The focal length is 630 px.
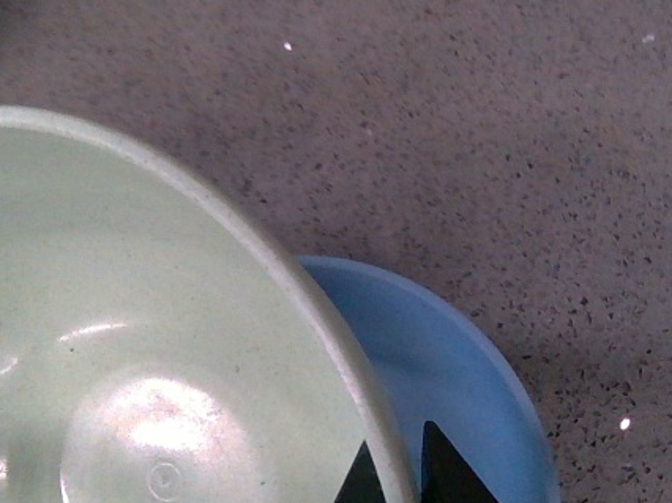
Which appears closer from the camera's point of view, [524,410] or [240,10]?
[524,410]

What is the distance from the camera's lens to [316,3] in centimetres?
26.1

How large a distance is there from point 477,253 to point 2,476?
0.496 feet

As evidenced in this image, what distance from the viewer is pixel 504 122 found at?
0.741 ft

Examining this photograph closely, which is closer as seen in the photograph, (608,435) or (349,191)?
(608,435)

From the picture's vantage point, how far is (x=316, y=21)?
25.8 centimetres

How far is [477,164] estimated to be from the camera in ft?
0.727

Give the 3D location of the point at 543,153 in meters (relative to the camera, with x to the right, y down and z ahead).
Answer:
(0.071, -0.033, 0.219)

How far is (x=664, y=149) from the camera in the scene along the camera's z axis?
8.34 inches

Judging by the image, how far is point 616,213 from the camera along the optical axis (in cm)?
20.7

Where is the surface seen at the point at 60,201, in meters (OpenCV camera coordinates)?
(-0.048, -0.009, 0.110)

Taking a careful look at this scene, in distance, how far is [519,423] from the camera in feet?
0.460

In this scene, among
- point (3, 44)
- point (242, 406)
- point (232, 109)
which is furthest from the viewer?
point (3, 44)

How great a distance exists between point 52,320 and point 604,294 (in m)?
0.160

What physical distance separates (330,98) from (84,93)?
106mm

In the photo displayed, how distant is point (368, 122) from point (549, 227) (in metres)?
0.076

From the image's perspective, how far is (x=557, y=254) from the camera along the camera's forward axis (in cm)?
20.5

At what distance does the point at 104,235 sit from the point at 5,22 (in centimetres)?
22.6

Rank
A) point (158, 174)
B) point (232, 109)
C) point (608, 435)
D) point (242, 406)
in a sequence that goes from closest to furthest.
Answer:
point (158, 174) < point (242, 406) < point (608, 435) < point (232, 109)

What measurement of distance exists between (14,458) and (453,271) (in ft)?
0.453

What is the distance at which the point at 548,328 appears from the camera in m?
0.197

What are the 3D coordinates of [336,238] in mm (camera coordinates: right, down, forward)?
(0, -4, 220)

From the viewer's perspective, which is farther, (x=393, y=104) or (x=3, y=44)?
(x=3, y=44)
